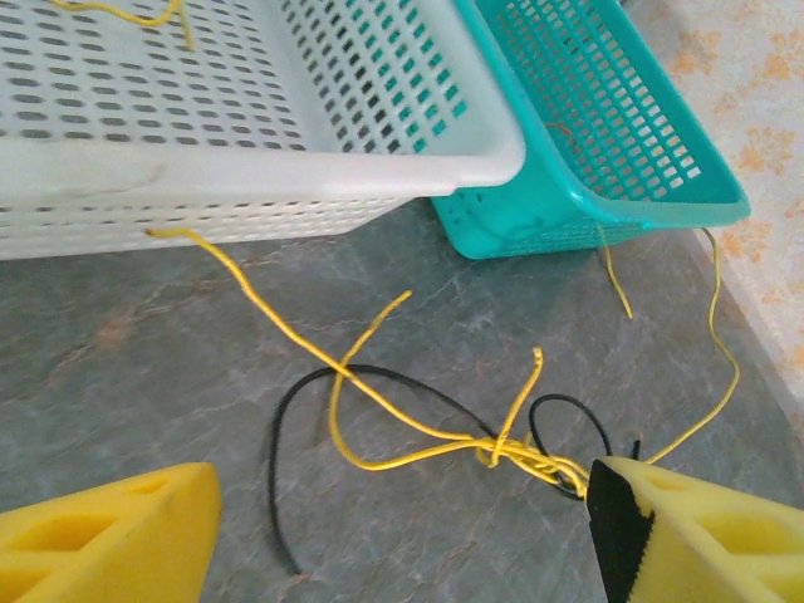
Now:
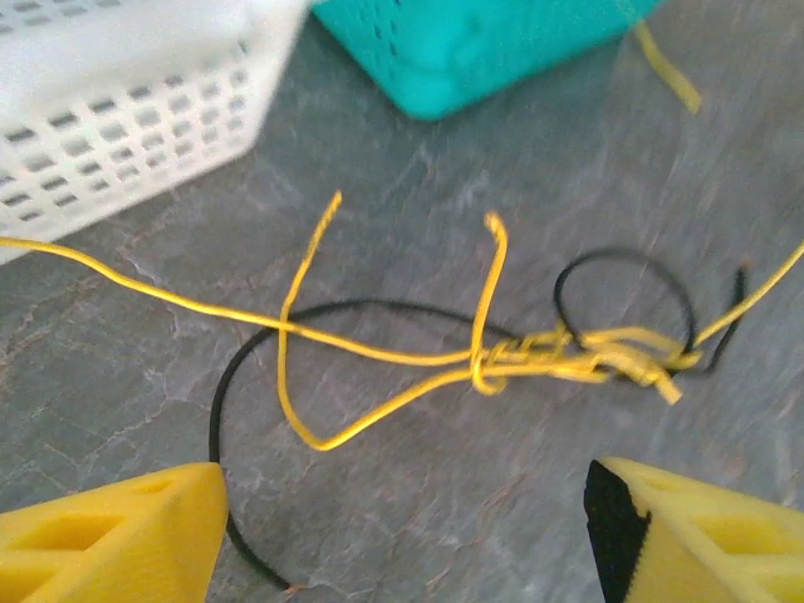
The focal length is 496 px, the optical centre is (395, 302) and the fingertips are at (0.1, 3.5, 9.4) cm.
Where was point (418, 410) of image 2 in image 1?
[414, 468]
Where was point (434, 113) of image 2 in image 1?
[474, 257]
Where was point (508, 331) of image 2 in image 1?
[489, 430]
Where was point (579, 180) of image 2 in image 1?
[550, 340]
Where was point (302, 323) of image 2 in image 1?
[354, 373]
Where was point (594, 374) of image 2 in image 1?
[550, 479]
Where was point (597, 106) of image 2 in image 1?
[570, 293]
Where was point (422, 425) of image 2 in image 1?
[415, 481]
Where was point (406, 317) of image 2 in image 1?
[420, 395]
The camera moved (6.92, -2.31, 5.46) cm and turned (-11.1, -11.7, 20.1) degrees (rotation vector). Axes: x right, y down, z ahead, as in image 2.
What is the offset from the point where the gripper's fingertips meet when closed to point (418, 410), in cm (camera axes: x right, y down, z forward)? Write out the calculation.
Match in image 1: (414, 468)
Lens distortion: small
Corrected for the turn = (414, 468) rotated by (11.1, 11.7, -20.1) degrees = (553, 338)
Shift in x = 553 - 418 = 135 px
Pixels from centre = 553 - 395 = 158 px
Depth = (focal length * move right - pixels from centre * move ahead) / shift = (496 * 6.92 - 158 * 5.46) / 135 = (3432.32 - 862.68) / 135 = 2569.64 / 135 = 19.0 cm
Right of the camera = (x - centre x) * depth / focal length = (418 - 395) * 19.0 / 496 = 0.9 cm
Down from the camera = (y - centre y) * depth / focal length = (410 - 302) * 19.0 / 496 = 4.1 cm
From the fingertips = (right, down, depth) - fingertips = (0.9, 4.1, 19.0) - (0.1, 3.5, 9.4) = (0.8, 0.6, 9.6) cm
Between the fingers? no
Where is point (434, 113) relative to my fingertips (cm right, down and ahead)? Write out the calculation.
Match in image 1: (474, 257)
Lens distortion: small
Corrected for the turn = (474, 257) rotated by (11.1, 11.7, -20.1) degrees = (546, 108)
Shift in x = 546 - 434 = 112 px
Pixels from centre = 546 - 395 = 151 px
Depth = (focal length * move right - pixels from centre * move ahead) / shift = (496 * 6.92 - 151 * 5.46) / 112 = (3432.32 - 824.46) / 112 = 2607.86 / 112 = 23.3 cm
Right of the camera = (x - centre x) * depth / focal length = (434 - 395) * 23.3 / 496 = 1.8 cm
Down from the camera = (y - centre y) * depth / focal length = (113 - 302) * 23.3 / 496 = -8.9 cm
From the fingertips = (right, down, depth) - fingertips = (1.8, -8.9, 23.3) - (0.1, 3.5, 9.4) = (1.7, -12.4, 13.9) cm
Between the fingers? no
